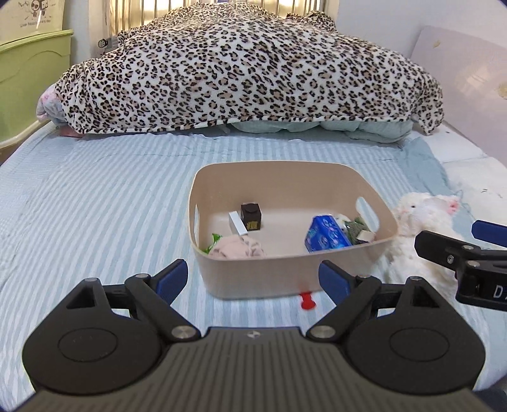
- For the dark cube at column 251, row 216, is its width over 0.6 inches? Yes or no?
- Yes.
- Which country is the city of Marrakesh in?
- Morocco
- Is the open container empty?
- No, there are several small items inside it.
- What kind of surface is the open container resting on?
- It is resting on a bed with a light blue striped cover.
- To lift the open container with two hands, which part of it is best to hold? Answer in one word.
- Handles
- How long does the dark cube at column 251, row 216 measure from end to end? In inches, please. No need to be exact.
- Approximately 2 inches.
